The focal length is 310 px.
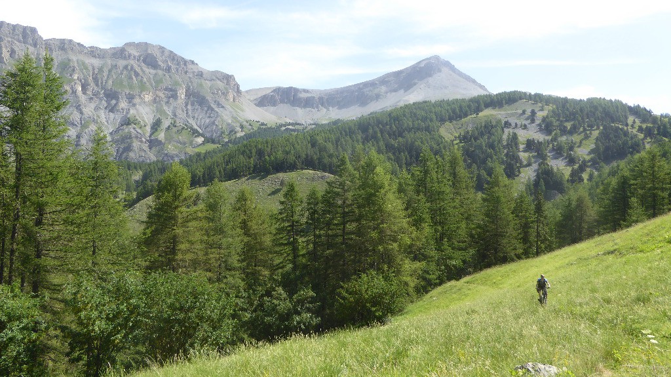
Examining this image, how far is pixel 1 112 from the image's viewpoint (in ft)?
58.7

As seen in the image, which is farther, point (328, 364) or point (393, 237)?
point (393, 237)

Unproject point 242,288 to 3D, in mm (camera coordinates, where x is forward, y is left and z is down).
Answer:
(33625, 10040, 10785)

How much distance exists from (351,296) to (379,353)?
19439mm

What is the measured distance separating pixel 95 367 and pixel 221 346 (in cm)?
862

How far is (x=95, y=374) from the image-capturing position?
1423 cm

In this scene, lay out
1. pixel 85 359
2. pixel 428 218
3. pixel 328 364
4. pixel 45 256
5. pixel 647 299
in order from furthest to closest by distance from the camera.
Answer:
pixel 428 218, pixel 45 256, pixel 85 359, pixel 647 299, pixel 328 364

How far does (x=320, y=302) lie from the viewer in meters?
33.9

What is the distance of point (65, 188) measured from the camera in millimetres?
19391

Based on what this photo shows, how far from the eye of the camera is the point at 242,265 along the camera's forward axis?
35.9 m

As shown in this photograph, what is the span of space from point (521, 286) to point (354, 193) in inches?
719

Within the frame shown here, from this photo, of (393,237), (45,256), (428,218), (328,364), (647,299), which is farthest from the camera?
(428,218)

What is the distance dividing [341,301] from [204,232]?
769 inches

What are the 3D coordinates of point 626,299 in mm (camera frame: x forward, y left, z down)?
(9398, -8796, 3372)

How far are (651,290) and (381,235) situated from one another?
24.1 m

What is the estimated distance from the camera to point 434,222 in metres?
45.9

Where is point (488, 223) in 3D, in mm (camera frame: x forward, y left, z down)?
(47031, -23174, 5260)

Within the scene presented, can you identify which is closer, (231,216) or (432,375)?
(432,375)

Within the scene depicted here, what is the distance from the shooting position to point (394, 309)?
25.3 m

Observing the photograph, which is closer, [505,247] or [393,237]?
[393,237]

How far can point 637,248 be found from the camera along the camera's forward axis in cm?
1927

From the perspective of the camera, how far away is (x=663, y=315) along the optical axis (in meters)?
7.25

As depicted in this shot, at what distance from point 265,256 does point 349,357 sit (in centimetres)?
3583
